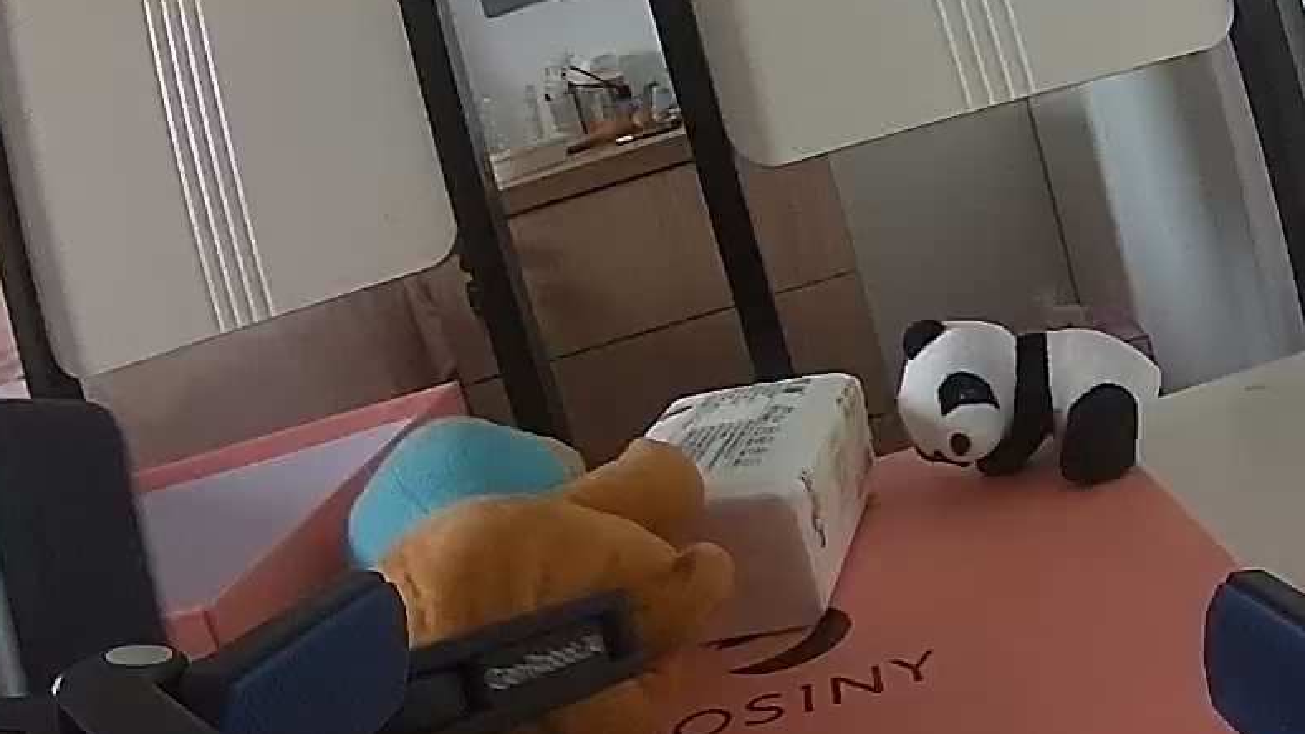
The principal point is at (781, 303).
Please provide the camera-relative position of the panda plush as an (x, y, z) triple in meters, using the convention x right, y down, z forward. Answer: 0.066, 0.049, 0.493
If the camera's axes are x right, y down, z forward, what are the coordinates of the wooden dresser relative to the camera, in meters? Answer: -0.190, -0.039, 1.142
